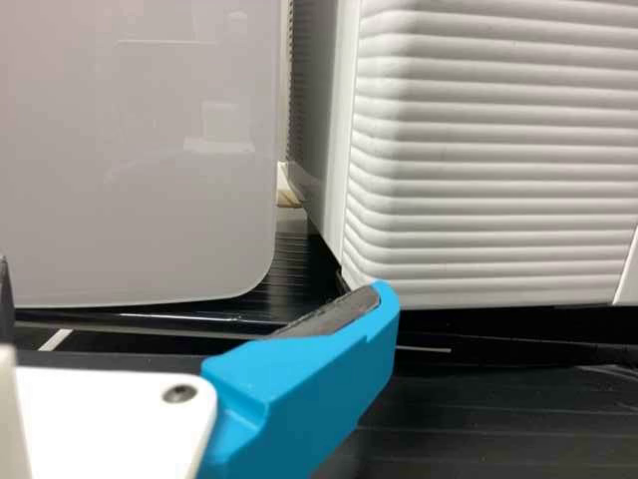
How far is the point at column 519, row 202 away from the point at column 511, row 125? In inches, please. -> 1.0 in
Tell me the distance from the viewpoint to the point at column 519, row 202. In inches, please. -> 5.6 in
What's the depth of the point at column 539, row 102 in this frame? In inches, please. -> 5.2 in
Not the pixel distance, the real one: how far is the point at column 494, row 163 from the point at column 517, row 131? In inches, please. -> 0.4 in
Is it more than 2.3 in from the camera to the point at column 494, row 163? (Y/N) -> Y
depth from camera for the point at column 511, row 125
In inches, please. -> 5.3 in
